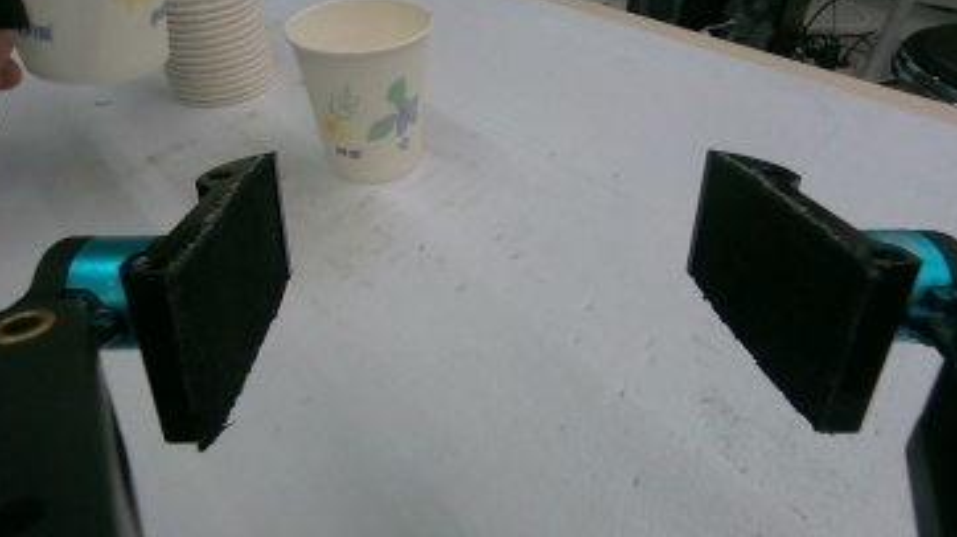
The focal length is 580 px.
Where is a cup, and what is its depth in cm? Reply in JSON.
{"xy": [355, 35], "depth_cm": 31.6}
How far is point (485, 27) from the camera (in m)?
0.476
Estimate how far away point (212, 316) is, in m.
0.078
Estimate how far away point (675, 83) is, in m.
0.397
